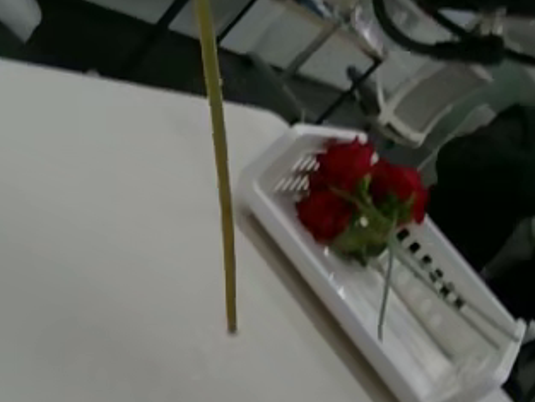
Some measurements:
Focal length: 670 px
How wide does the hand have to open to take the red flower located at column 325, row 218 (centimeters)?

6 cm

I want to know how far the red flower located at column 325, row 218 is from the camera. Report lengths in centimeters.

86 cm

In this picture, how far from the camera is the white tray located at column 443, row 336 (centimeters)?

95 cm

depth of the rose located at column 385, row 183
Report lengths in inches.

35 in

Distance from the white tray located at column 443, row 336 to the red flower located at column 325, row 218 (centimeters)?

26 cm

